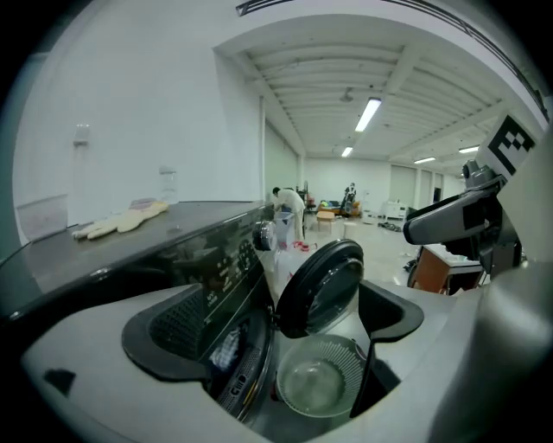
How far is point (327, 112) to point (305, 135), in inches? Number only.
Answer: 58.1
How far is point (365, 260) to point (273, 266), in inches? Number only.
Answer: 90.8
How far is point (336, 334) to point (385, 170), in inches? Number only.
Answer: 249.3
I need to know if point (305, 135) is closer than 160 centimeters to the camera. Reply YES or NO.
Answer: NO
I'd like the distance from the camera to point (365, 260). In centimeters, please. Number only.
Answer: 199.9
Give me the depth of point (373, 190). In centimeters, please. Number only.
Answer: 464.0
